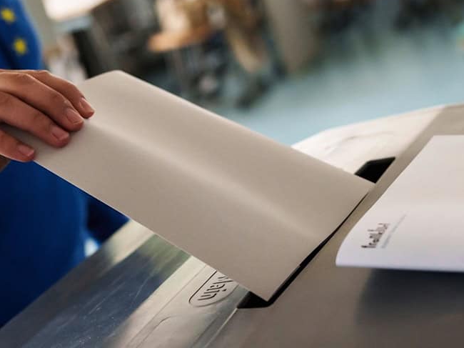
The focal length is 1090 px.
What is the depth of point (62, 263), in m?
1.009
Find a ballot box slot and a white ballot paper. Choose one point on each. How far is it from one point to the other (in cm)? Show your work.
Ballot box slot: at (365, 173), depth: about 81.8 cm
White ballot paper: at (204, 180), depth: about 74.2 cm
Offset across the image: about 11.8 cm
Depth offset = 81.8 - 74.2 = 7.6 cm
Total distance = sqrt(offset across the image^2 + depth offset^2) = sqrt(11.8^2 + 7.6^2) = 14.0 cm
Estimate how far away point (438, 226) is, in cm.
65.6
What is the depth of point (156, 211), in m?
0.706
